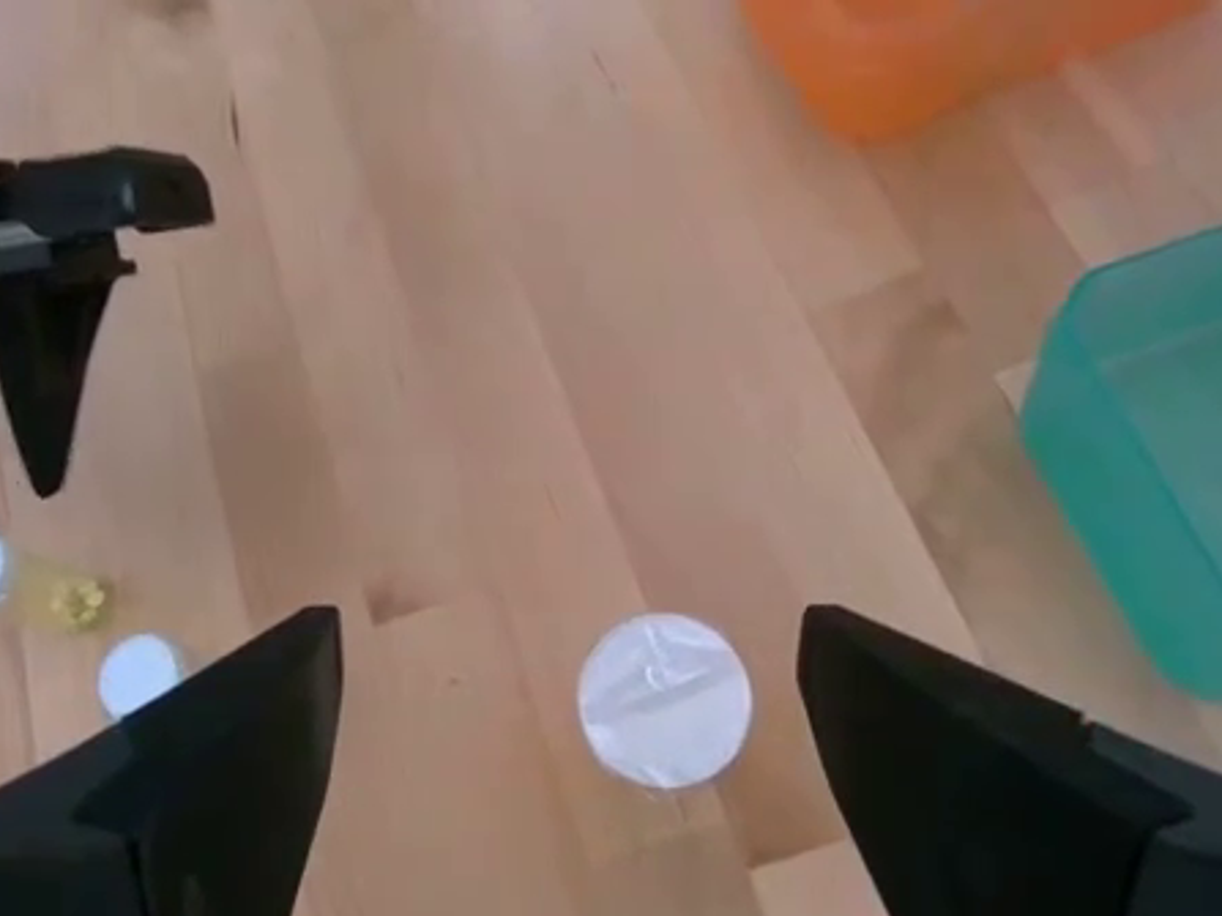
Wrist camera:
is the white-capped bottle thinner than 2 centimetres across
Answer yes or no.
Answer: No.
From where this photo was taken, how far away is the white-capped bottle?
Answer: Around 23.4 centimetres.
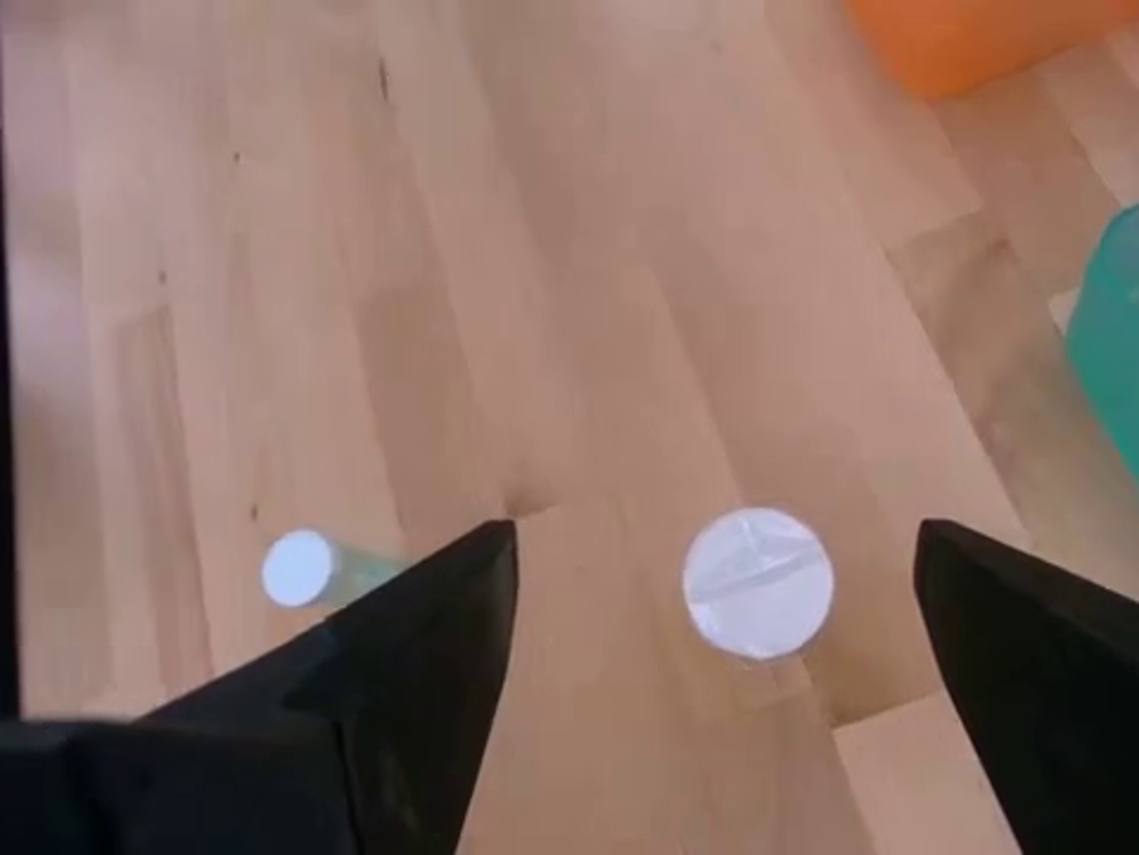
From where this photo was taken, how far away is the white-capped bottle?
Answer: Around 23.4 centimetres.
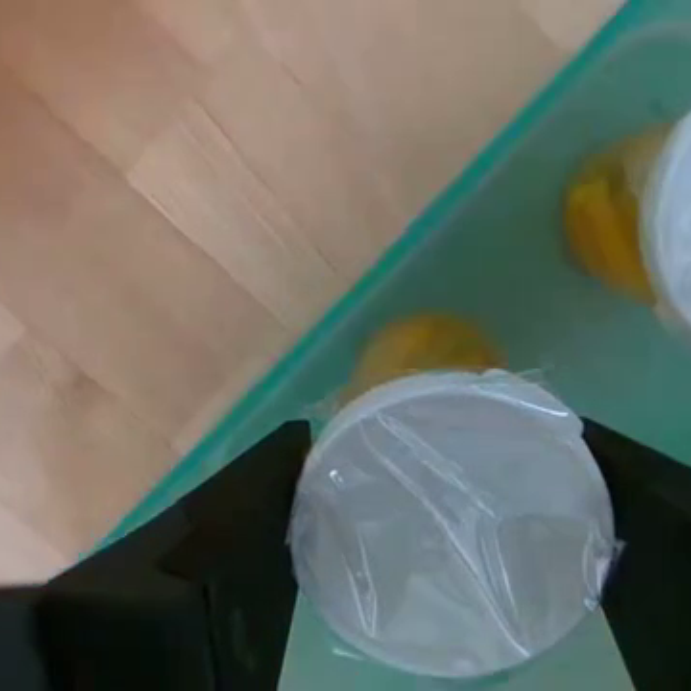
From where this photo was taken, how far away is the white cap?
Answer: Around 8.4 centimetres.
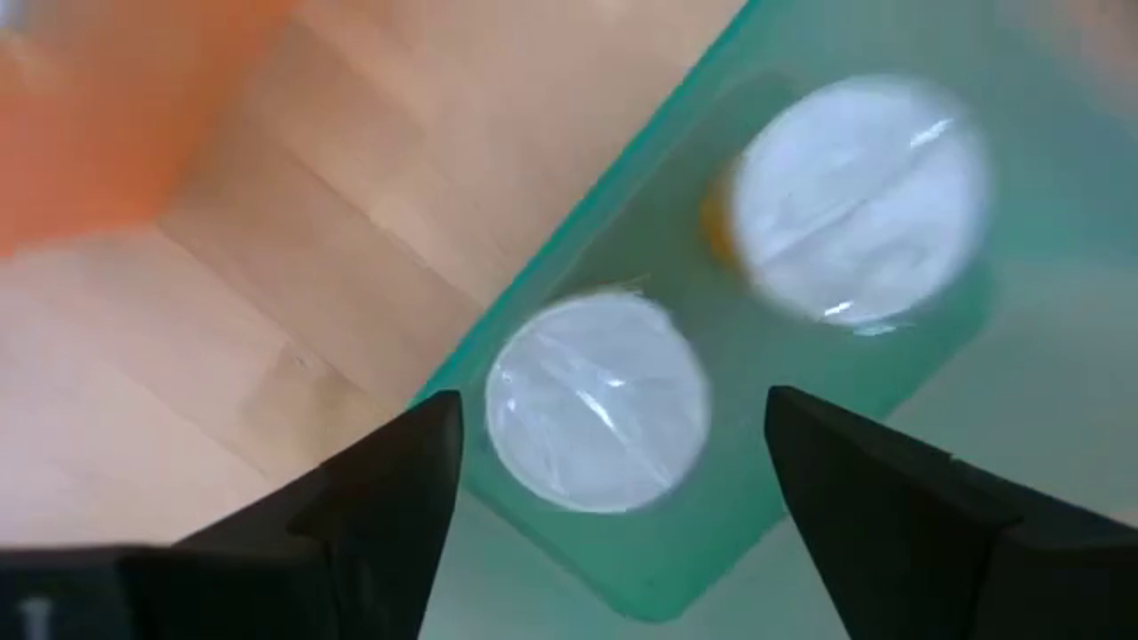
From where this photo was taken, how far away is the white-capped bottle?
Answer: Around 12.3 centimetres.
